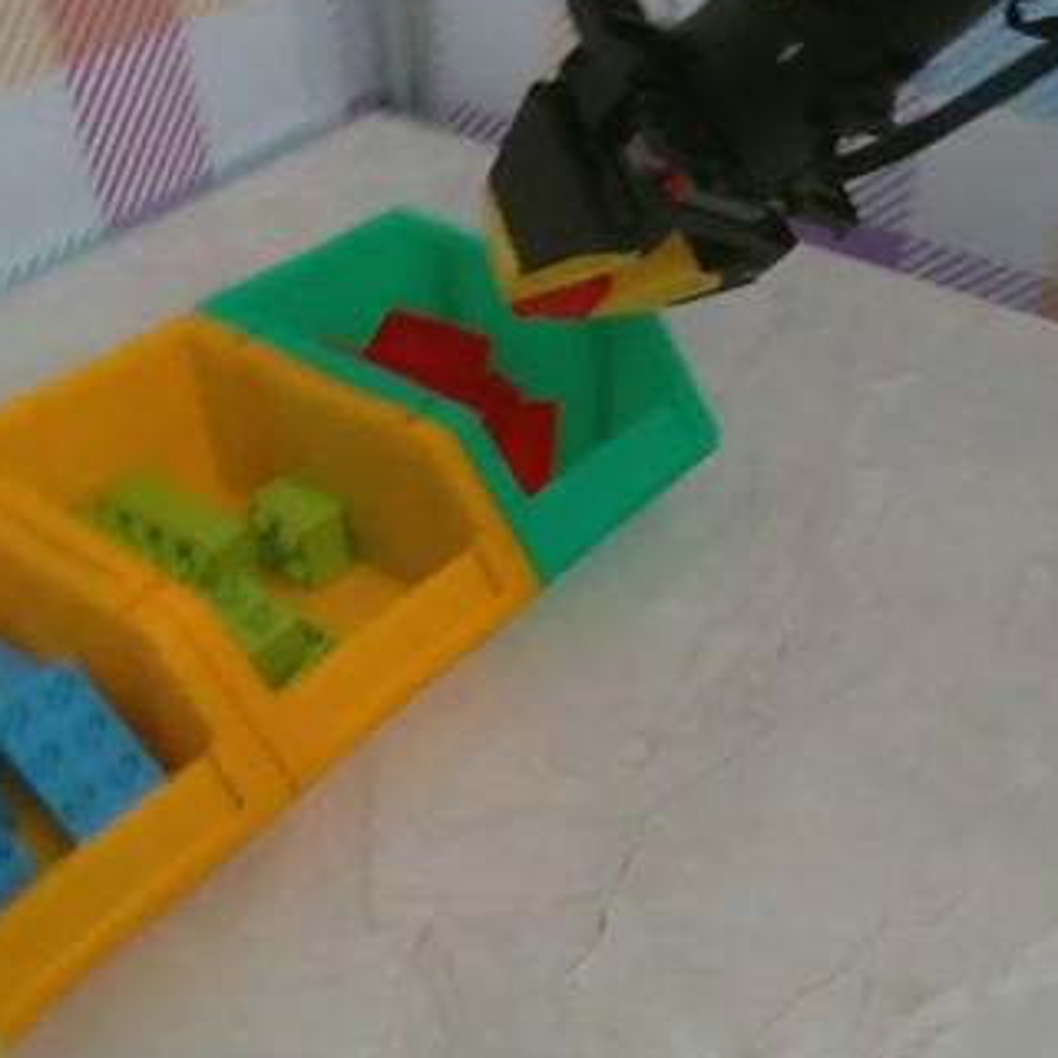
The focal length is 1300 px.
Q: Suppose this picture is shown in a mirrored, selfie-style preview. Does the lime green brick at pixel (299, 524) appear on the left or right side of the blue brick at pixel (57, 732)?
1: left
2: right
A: 1
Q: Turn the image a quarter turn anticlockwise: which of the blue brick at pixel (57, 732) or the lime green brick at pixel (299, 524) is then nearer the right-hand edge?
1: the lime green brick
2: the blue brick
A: 2
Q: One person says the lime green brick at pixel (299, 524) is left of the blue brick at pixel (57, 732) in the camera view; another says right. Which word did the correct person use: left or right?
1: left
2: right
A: 2
